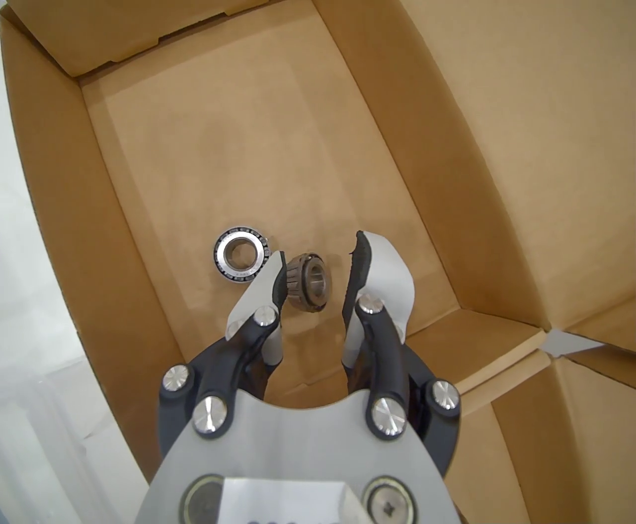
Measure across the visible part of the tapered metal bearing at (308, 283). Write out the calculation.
True size ≈ 3.2 cm
Edge pixels: (308, 253), (308, 311)
Size in the image = 311 − 253 = 58 px
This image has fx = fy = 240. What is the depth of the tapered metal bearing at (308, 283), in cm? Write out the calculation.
Depth = focal length × true size ÷ size in the image = 240 × 3.2 ÷ 58 = 13.2 cm
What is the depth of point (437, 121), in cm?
12.6
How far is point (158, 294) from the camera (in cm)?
16.3
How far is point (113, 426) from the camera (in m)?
0.164
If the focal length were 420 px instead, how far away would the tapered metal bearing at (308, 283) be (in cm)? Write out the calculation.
Depth = focal length × true size ÷ size in the image = 420 × 3.2 ÷ 58 = 23.2 cm
